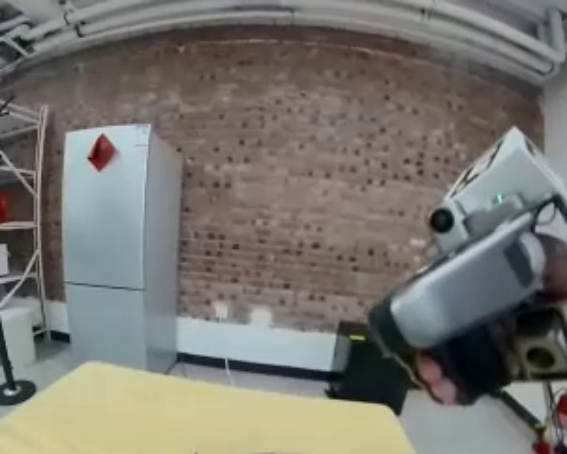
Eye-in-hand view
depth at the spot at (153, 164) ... 1.41 m
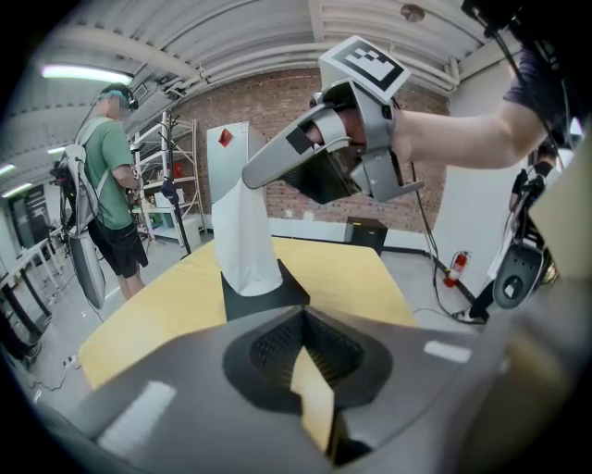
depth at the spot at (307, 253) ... 0.44 m
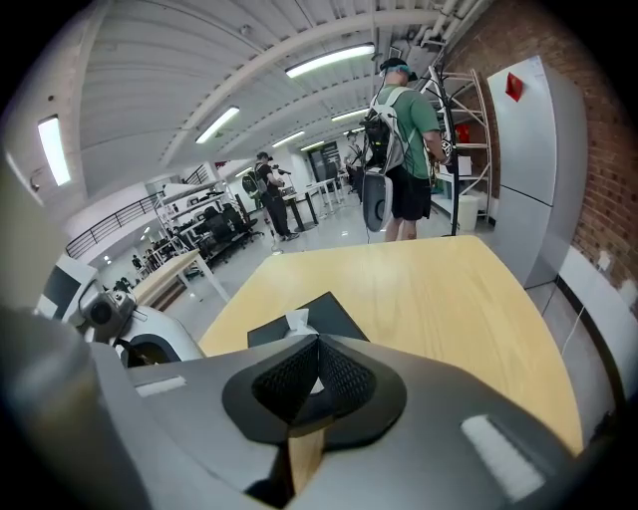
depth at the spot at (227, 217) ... 3.29 m
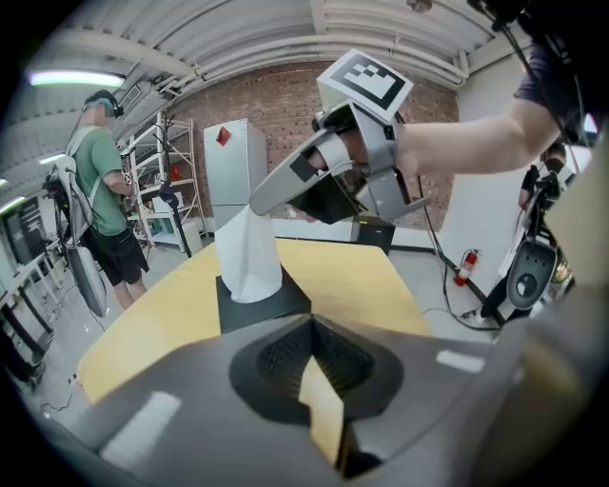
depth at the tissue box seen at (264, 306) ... 0.16 m
